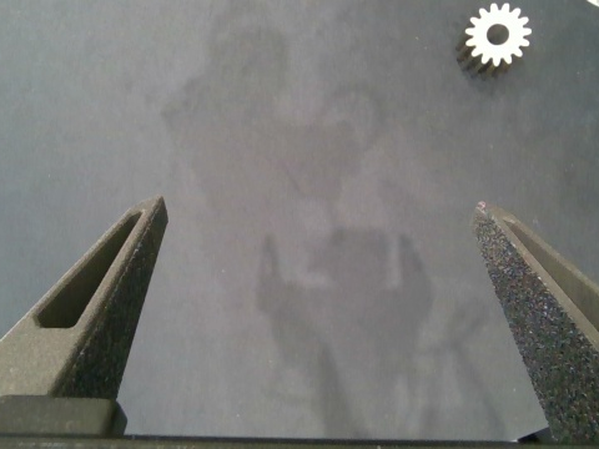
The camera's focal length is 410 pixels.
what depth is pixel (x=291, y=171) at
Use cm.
31.8
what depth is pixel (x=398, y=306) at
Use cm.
31.4
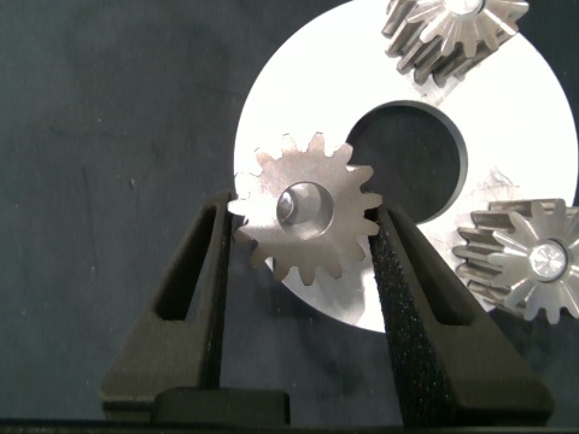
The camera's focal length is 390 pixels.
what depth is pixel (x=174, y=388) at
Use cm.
6.3
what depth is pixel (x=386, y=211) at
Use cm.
11.1
